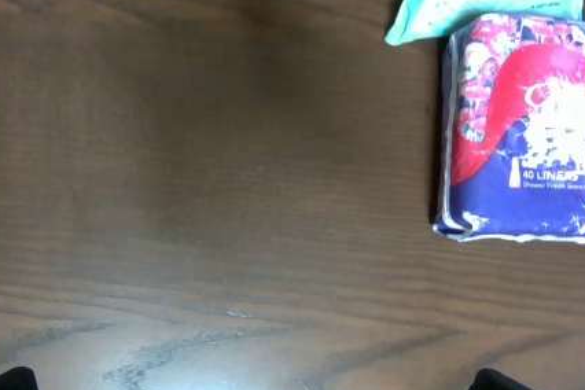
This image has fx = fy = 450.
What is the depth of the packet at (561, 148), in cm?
24.4
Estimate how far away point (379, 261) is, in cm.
28.5
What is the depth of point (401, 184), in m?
0.287
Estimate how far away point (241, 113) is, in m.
0.276
